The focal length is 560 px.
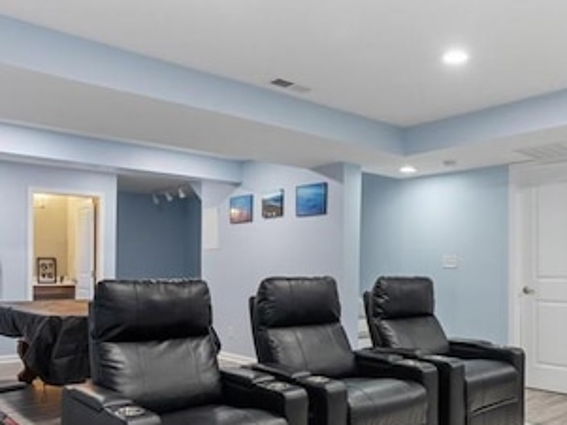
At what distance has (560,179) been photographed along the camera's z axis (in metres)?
5.06

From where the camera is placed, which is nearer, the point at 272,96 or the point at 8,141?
the point at 272,96

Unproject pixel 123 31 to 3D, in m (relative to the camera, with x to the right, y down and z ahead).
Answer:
(-0.88, -1.01, 3.42)

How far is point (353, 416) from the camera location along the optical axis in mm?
2773

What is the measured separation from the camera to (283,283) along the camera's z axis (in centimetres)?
350

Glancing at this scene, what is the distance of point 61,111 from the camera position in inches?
162

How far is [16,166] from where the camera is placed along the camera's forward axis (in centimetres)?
719

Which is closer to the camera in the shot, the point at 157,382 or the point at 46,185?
the point at 157,382

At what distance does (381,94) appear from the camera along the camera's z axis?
438 cm

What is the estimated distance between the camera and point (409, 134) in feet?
17.5

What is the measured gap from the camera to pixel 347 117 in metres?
4.93

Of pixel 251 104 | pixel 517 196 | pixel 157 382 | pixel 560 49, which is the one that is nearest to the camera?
pixel 157 382

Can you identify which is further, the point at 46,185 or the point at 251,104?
the point at 46,185

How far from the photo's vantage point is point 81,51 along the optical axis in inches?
139

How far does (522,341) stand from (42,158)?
5.40 meters

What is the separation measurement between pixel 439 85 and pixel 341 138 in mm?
1026

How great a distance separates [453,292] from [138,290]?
160 inches

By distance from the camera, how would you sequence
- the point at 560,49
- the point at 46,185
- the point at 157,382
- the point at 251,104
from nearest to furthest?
the point at 157,382 < the point at 560,49 < the point at 251,104 < the point at 46,185

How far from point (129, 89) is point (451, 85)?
221cm

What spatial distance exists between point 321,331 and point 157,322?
110 centimetres

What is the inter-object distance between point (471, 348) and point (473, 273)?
2078 millimetres

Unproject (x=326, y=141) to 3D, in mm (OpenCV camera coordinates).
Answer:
(392, -592, 4871)

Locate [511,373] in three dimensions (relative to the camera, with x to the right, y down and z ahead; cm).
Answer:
(157, 110, 362)
